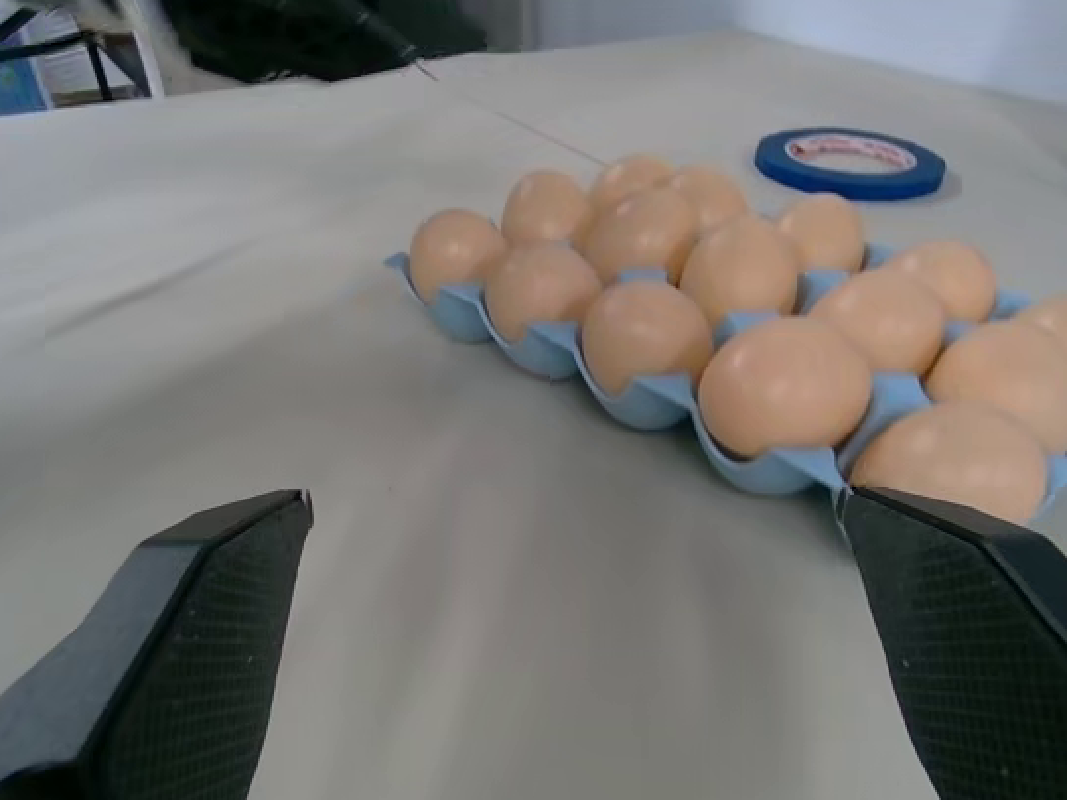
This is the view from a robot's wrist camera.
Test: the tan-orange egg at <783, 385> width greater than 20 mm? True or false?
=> true
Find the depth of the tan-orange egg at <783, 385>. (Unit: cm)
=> ~22.2 cm
